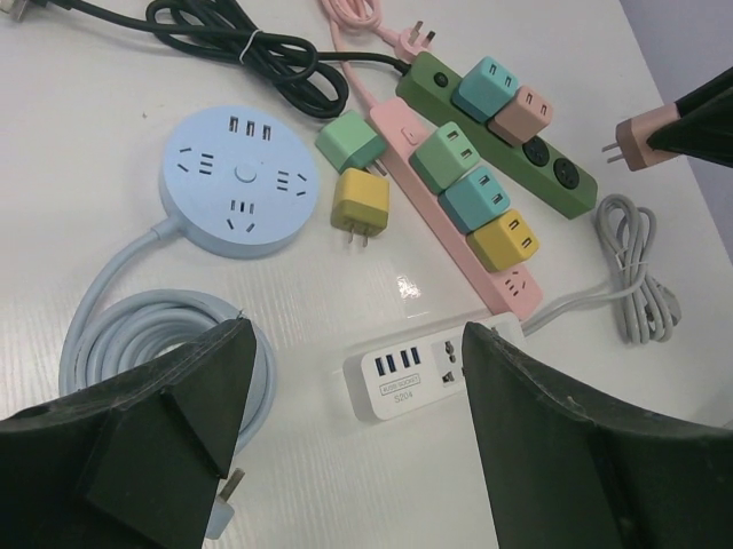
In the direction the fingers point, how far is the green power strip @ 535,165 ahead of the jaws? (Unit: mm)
It's 299 millimeters.
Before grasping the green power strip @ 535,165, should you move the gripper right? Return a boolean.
true
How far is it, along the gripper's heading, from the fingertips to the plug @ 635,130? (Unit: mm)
Approximately 245 millimeters.
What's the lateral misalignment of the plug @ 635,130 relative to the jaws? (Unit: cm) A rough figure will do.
It's 22 centimeters to the right.
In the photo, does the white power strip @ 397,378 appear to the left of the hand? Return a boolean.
false
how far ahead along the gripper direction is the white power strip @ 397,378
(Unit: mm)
Looks like 66 millimeters.
